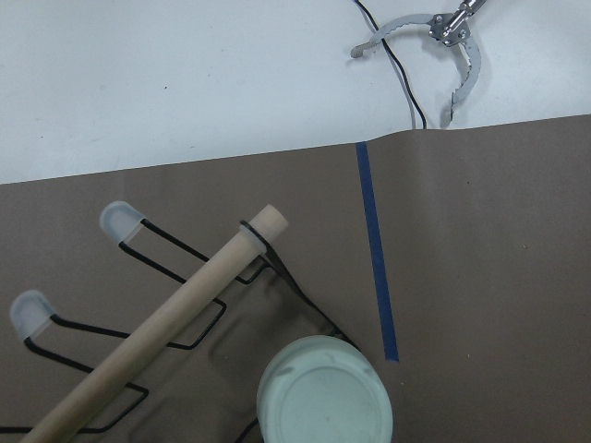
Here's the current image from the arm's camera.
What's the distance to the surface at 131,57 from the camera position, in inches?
24.0

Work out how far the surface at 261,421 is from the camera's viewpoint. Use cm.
18.9

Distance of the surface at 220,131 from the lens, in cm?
55.2

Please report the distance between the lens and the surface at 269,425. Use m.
0.185

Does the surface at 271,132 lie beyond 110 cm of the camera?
No

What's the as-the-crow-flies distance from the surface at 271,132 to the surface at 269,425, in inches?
16.2

